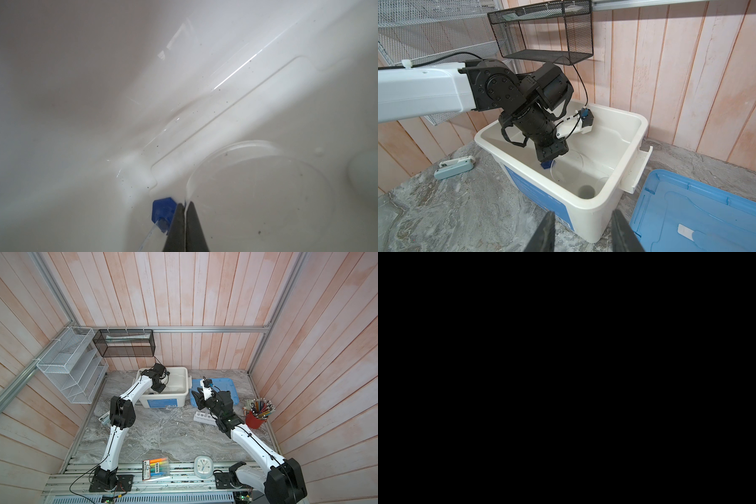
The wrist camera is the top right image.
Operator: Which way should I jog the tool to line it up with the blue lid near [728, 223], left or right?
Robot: right
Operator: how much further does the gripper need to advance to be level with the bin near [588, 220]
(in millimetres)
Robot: about 103 mm
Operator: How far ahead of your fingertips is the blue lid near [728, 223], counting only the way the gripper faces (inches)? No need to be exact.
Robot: about 6 in
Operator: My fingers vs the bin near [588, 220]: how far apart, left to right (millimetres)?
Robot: right by 11 mm
